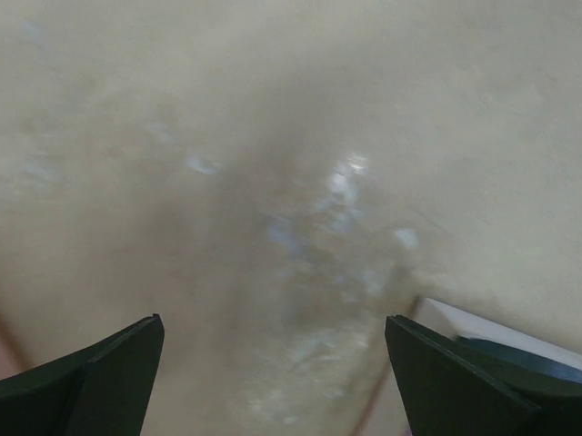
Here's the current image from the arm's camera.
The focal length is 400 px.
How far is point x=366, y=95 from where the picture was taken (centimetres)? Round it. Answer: 16 centimetres.
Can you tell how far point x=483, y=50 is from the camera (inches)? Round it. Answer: 6 inches.
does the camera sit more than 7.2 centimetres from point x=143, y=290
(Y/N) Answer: Y.
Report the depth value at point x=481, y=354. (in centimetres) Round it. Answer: 10 centimetres.
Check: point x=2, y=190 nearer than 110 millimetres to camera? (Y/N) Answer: N.
